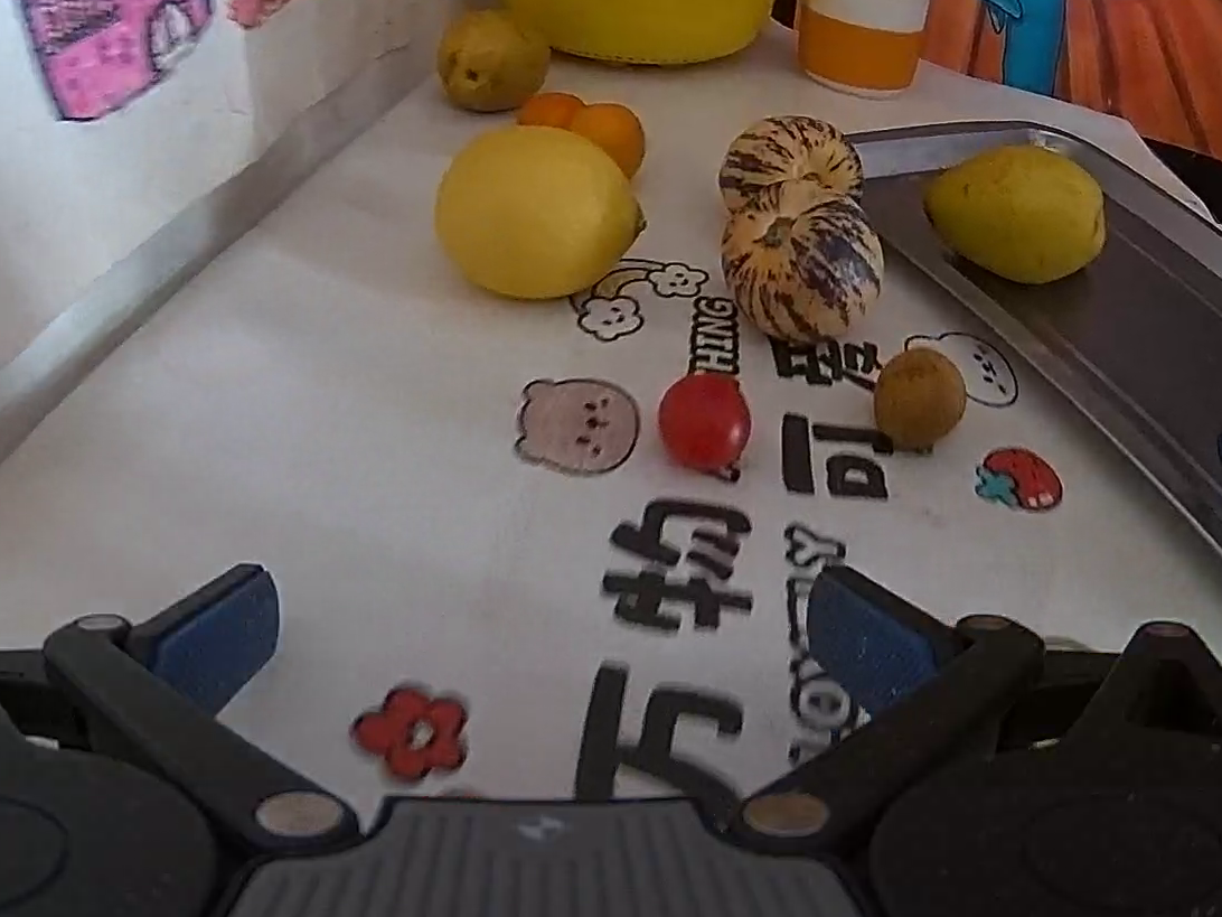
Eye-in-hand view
the small red tomato est. width	2.3 cm
the large lemon near 538,214 width across	5.6 cm
